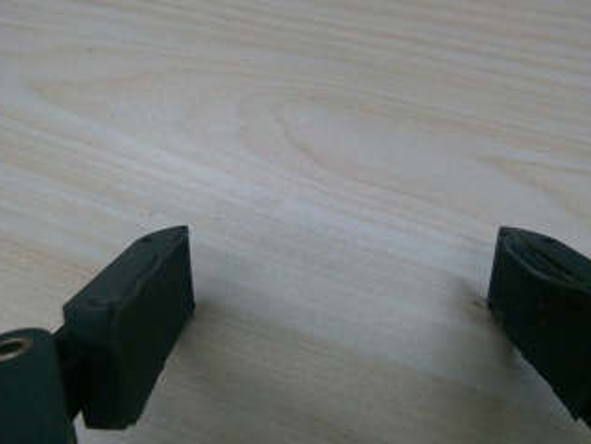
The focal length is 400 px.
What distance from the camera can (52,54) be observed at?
0.510 ft

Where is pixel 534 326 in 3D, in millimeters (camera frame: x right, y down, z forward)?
(45, 20, 74)

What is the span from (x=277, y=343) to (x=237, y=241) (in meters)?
0.03

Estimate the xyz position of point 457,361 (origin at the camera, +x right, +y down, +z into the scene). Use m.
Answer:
(0.040, 0.034, 0.097)

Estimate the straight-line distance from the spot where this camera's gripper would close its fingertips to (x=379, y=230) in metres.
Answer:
0.01

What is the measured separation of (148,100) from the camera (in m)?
0.14

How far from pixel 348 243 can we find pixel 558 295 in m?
0.06

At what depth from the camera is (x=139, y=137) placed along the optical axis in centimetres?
13.4

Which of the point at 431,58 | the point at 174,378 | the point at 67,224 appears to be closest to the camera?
the point at 174,378

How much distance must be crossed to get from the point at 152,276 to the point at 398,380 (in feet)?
0.20

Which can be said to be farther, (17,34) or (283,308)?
(17,34)

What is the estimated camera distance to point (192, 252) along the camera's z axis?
11.3 centimetres

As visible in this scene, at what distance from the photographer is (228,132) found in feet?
0.44

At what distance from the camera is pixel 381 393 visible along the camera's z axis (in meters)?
0.09

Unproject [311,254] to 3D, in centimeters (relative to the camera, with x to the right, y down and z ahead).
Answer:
(0.4, 0.9, 11.2)

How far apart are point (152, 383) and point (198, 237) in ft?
0.17

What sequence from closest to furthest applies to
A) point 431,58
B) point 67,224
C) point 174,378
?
1. point 174,378
2. point 67,224
3. point 431,58

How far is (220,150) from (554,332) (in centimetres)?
10.2

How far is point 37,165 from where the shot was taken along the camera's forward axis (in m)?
0.13

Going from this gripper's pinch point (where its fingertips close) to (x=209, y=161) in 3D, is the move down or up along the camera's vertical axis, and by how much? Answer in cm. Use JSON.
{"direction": "up", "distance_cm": 2.5}

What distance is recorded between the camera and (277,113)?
0.451 feet

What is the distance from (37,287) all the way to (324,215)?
8.1 centimetres

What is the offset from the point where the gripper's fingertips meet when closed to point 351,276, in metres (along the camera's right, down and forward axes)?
(0.003, 0.008, -0.004)

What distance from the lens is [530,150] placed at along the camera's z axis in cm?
12.7

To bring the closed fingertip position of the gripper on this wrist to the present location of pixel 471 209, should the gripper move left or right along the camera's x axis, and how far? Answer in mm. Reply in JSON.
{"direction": "right", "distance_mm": 40}

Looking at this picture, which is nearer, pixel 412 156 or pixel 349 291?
pixel 349 291
